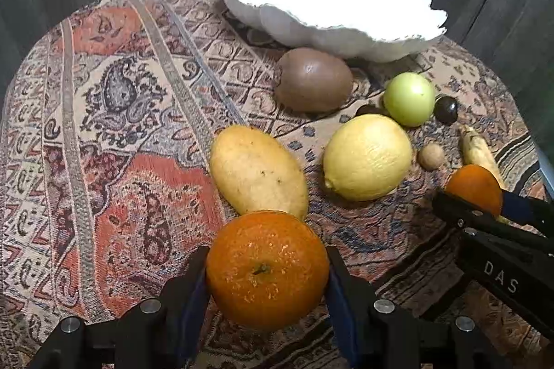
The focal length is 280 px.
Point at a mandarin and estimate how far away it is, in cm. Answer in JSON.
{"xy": [265, 262], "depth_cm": 9.0}
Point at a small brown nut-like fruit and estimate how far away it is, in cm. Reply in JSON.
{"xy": [431, 156], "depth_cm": 20.2}
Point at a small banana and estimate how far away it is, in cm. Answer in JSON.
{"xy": [475, 152], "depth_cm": 20.6}
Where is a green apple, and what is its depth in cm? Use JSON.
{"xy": [408, 98], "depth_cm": 20.9}
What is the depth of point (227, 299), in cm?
9.0
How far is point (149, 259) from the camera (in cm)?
15.9
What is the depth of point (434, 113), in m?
0.247
